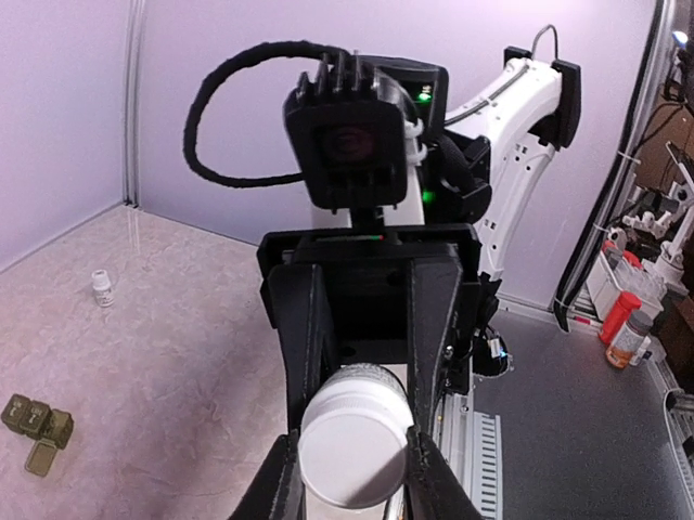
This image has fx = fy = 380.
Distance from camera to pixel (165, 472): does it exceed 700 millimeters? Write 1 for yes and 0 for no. 0
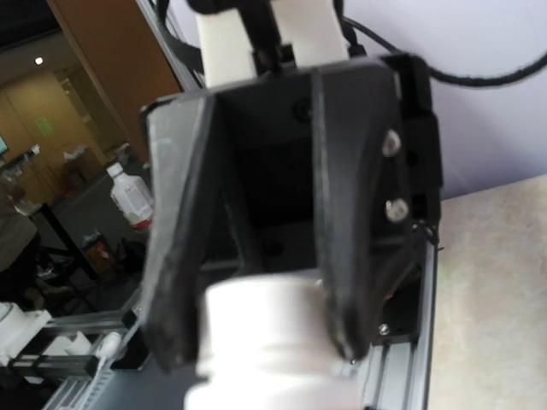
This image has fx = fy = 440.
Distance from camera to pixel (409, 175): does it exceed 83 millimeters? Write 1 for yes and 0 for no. 1
